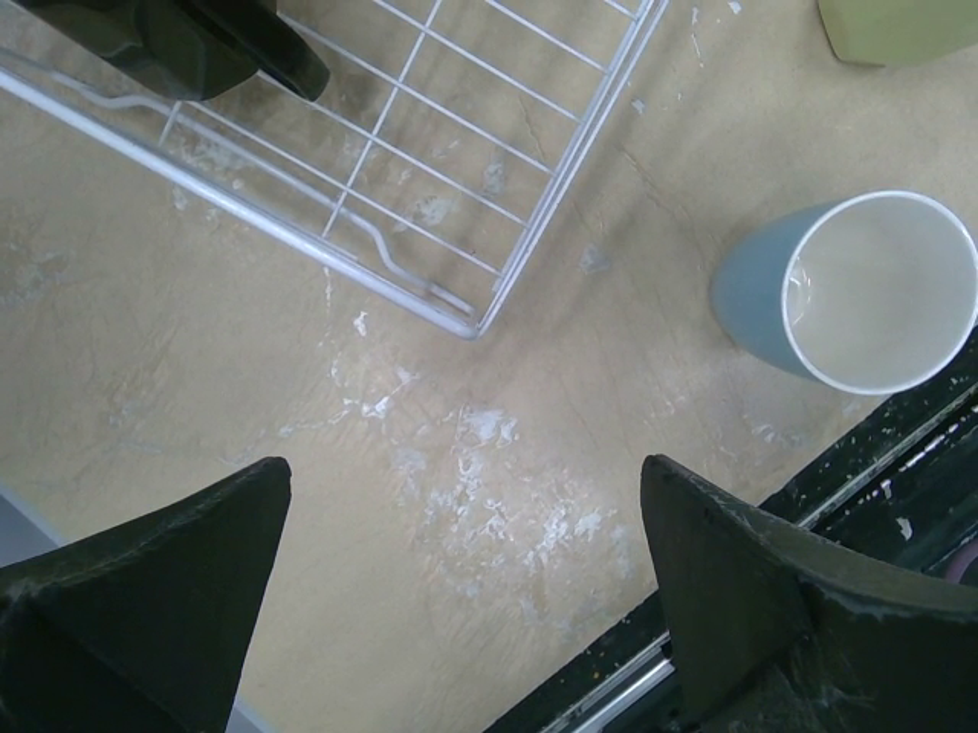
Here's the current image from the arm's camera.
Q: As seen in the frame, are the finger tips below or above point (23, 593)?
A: above
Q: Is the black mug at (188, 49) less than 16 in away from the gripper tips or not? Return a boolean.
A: true
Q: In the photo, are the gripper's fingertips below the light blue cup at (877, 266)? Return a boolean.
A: true
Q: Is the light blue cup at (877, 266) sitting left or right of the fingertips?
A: right
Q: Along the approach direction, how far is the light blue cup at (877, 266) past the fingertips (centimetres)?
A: 15.0 cm
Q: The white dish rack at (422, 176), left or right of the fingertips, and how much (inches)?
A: left 1.2 in
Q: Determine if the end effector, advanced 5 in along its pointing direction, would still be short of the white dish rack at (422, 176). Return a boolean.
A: true
